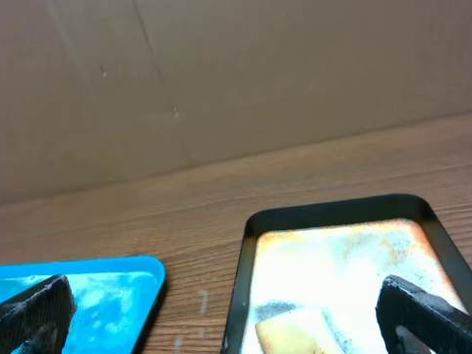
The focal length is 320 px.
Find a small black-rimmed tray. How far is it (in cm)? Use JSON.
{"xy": [323, 250], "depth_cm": 33.9}
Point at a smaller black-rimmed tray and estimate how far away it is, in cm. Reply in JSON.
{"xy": [390, 206], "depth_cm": 34.6}
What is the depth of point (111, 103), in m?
0.614
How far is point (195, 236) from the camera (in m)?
0.447
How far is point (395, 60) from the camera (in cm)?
52.5
